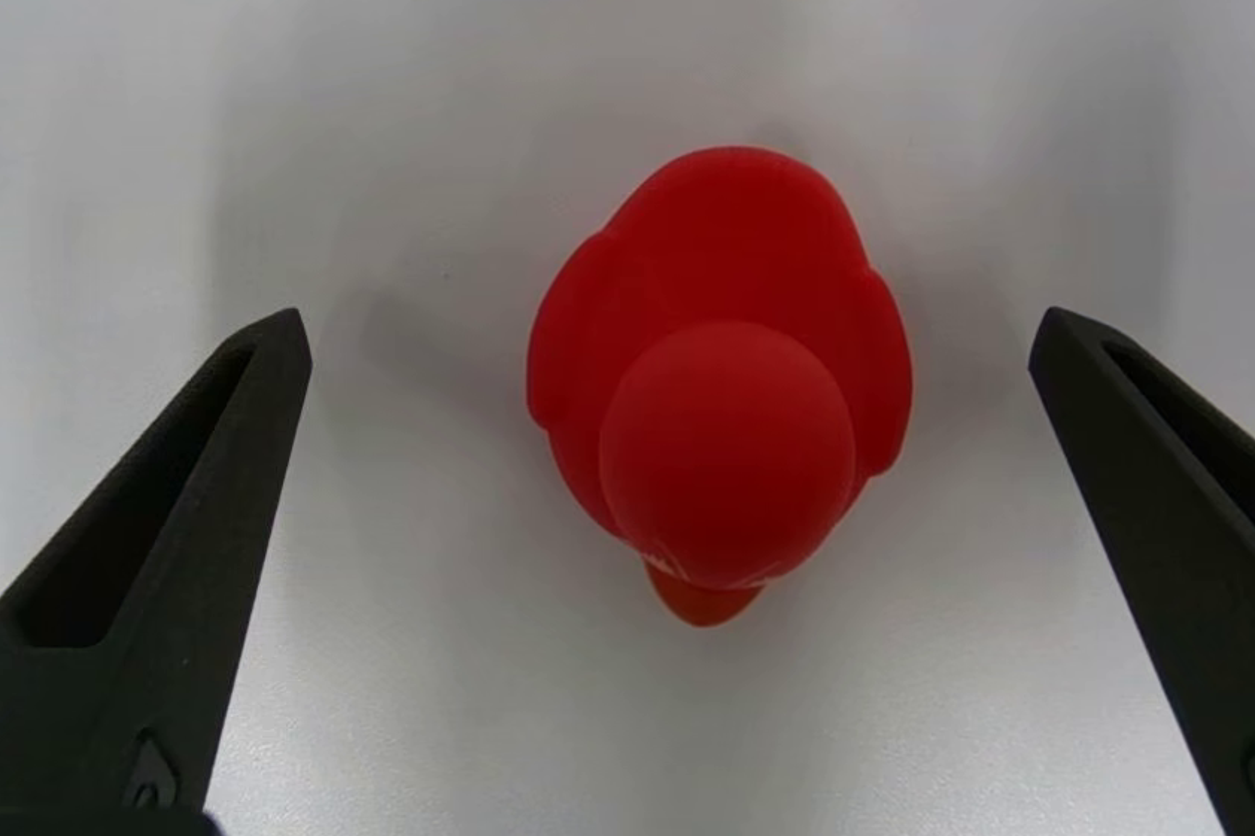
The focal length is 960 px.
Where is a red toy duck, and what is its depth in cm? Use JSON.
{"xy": [719, 343], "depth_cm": 10.2}
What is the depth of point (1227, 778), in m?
0.085
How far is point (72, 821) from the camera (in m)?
0.057
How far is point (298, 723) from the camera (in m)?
0.134
